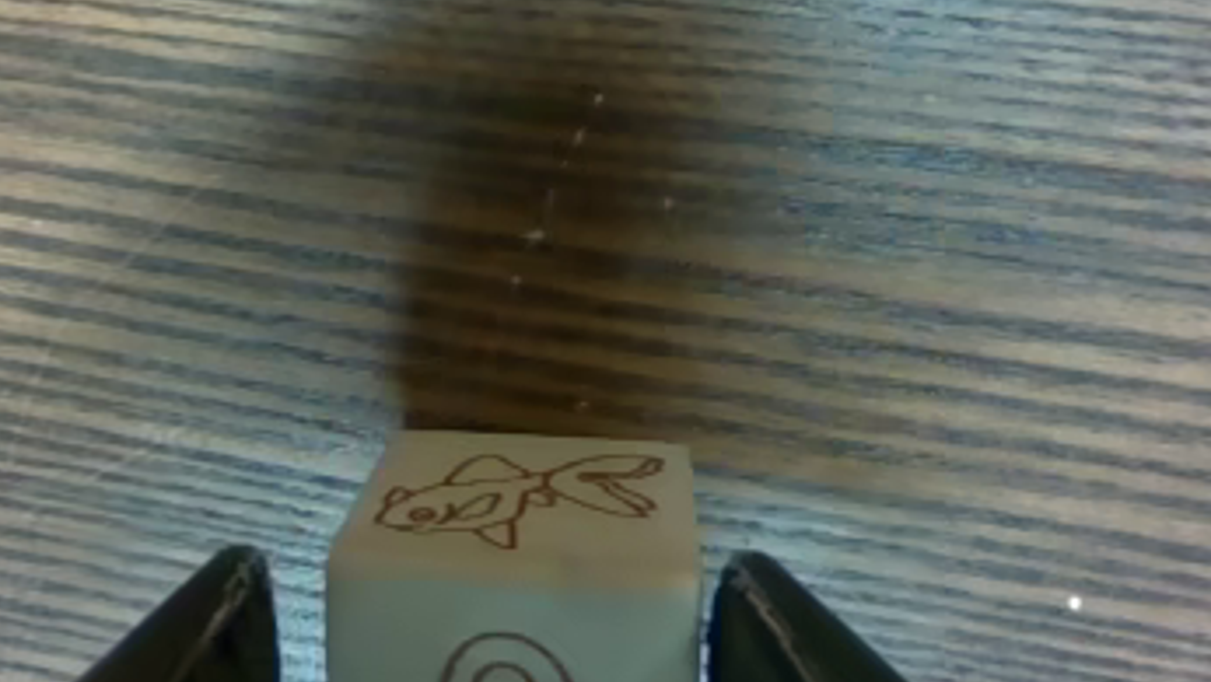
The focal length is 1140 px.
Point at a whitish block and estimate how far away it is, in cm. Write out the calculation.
Pixel: (516, 547)
Edge pixels: (330, 633), (698, 633)
Apparent span = 698 - 330 = 368 px
Real span: about 2.9 cm
Distance = focal length * real span / apparent span = 1140 * 2.9 / 368 = 9.0 cm
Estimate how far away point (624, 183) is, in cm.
11.3
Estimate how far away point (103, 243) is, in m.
0.121
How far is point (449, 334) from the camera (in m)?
0.118
